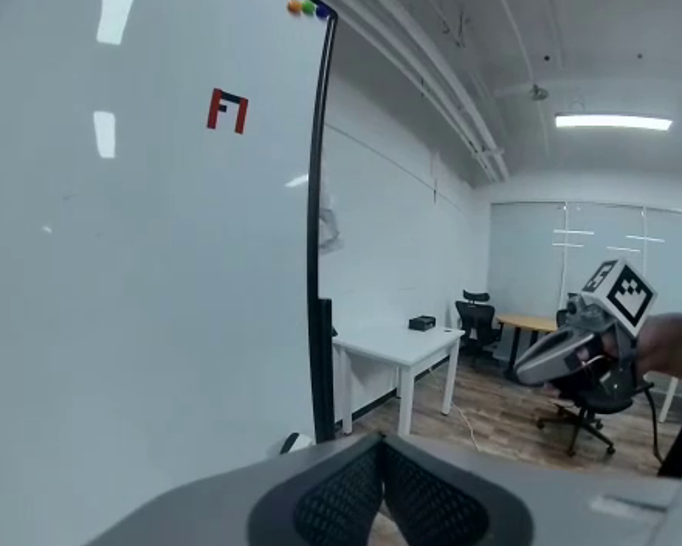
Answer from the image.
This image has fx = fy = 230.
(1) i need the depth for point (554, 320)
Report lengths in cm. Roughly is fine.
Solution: 240 cm or so.
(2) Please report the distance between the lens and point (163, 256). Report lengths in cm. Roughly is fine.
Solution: 23 cm or so.
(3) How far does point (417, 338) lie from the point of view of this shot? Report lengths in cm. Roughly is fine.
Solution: I'd estimate 156 cm.
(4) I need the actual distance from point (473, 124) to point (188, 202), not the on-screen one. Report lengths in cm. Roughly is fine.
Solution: Close to 291 cm.
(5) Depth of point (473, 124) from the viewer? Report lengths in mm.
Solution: 2160 mm, roughly.
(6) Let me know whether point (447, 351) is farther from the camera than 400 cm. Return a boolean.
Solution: False
